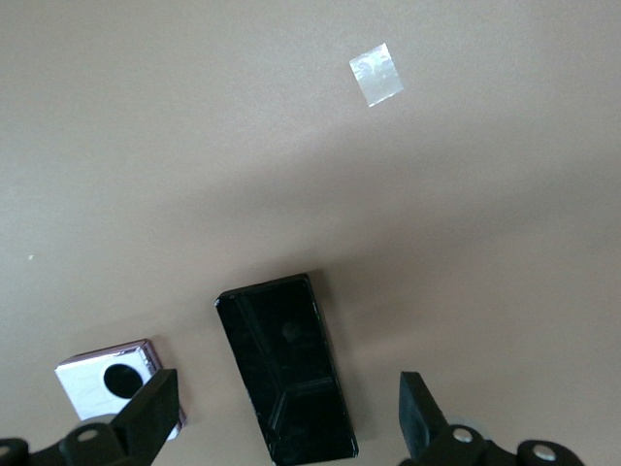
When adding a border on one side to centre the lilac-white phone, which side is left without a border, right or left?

Right

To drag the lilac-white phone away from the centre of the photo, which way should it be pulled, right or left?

Left

